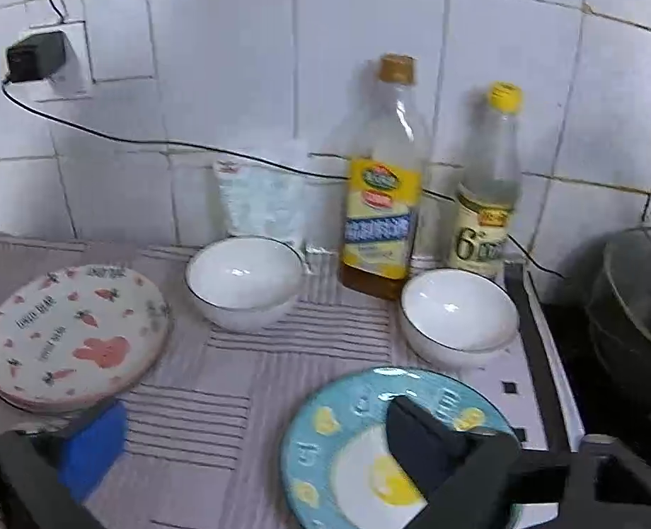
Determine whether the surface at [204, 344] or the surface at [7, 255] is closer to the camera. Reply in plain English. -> The surface at [204, 344].
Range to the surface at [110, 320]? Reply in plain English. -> Close to 51.1 centimetres.
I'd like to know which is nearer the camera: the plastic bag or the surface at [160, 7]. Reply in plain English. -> The surface at [160, 7] is the nearer one.
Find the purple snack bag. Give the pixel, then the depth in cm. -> This photo doesn't show any purple snack bag.
